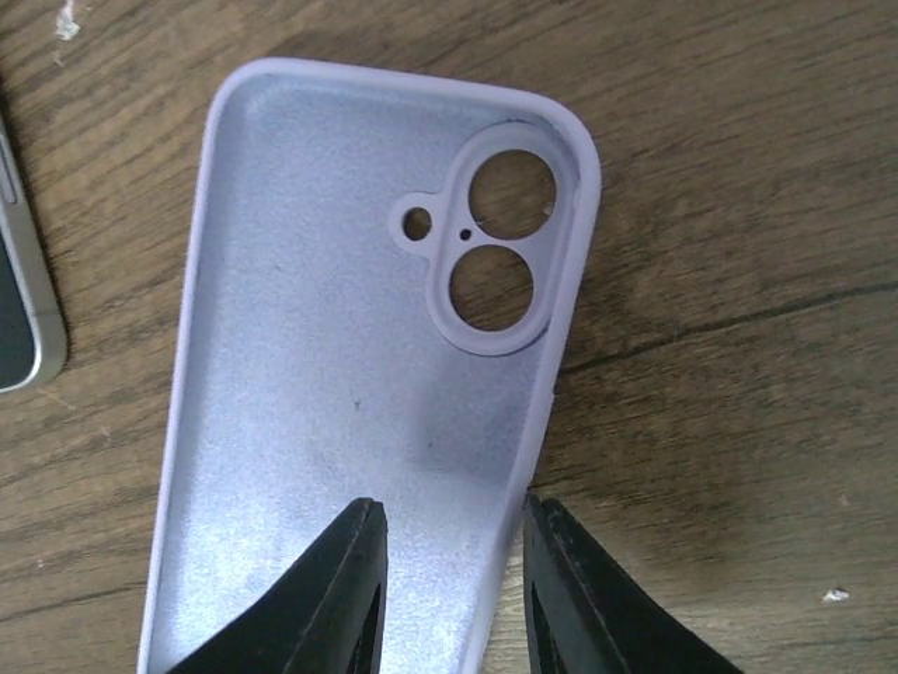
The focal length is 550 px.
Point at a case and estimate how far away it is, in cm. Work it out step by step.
Location: (334, 382)
Edges: (176, 359), (549, 410)
Span in the image = sqrt((549 - 176)**2 + (410 - 359)**2) = 376 px
Actual span ~ 8.2 cm
Depth = focal length * actual span / span in the image = 550 * 8.2 / 376 = 12.0 cm
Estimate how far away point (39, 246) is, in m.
0.133
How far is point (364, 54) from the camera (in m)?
0.107
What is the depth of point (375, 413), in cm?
11.4
